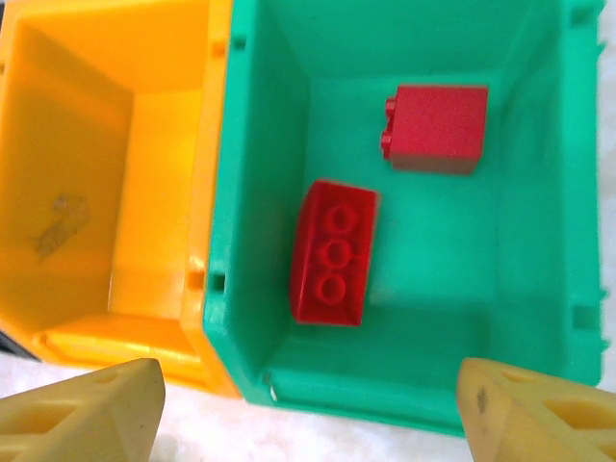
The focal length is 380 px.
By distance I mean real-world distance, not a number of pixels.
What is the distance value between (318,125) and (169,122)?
0.097 metres

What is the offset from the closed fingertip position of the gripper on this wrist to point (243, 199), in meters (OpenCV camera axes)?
(-0.024, -0.048, 0.042)

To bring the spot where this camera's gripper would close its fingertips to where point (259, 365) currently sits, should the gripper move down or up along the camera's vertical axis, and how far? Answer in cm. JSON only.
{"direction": "down", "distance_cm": 1.8}

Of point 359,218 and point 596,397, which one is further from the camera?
point 359,218

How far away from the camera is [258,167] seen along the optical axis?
14.7 cm

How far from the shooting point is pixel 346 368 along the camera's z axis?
0.161m

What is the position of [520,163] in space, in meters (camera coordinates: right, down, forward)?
(0.084, -0.028, 0.148)

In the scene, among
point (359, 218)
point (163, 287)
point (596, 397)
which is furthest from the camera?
point (163, 287)

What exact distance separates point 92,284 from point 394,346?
0.175 meters

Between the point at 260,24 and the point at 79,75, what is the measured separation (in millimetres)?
124

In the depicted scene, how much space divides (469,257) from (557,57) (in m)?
0.094

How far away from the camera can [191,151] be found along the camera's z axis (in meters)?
0.231

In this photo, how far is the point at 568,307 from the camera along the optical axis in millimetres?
105

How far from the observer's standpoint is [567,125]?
0.363 ft

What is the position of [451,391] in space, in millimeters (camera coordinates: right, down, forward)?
(55, 60, 144)

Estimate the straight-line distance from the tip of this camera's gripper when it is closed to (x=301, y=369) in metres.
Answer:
0.069

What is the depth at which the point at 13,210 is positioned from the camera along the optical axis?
0.177 m

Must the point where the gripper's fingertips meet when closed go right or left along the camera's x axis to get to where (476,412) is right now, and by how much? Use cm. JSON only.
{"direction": "right", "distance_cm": 3.7}

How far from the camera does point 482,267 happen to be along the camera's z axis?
18.0 cm

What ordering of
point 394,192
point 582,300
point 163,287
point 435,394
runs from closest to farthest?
point 582,300
point 435,394
point 394,192
point 163,287

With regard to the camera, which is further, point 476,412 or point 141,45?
point 141,45

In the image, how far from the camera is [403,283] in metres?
0.190

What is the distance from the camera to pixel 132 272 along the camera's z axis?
0.232 meters

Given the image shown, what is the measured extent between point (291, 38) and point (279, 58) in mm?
15

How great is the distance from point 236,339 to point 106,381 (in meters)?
0.060

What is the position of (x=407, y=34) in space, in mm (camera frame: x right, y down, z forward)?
(43, -87, 163)

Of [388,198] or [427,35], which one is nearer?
[427,35]
